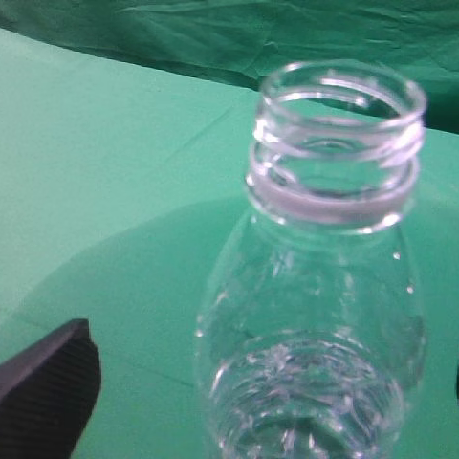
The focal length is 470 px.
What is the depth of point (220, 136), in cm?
44.3
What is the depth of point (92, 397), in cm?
11.4
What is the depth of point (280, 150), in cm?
42.0
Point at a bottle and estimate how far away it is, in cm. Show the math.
Location: (332, 239)
Opposite edges: (218, 259), (409, 260)
Size in pixels = √((409 − 218)² + (260 − 259)²) = 191 px
Actual size ≈ 12.6 cm
Depth = focal length × actual size / size in pixels = 470 × 12.6 / 191 = 31.0 cm
